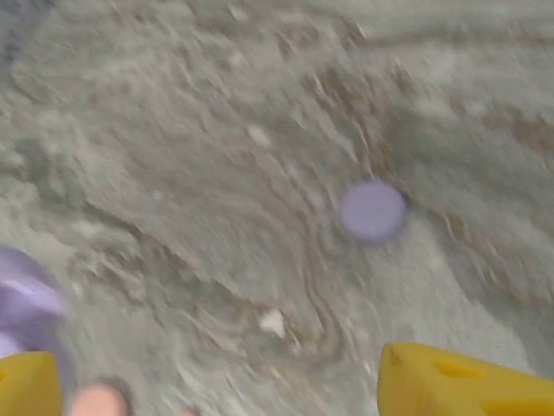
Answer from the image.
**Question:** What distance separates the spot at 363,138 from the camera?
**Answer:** 489 mm.

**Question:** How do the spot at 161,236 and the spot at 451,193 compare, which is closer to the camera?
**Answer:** The spot at 451,193.

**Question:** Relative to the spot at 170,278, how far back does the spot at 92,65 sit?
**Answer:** 185 mm.

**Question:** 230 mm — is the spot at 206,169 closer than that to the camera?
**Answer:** Nope.

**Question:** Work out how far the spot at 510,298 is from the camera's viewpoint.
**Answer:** 394 mm.

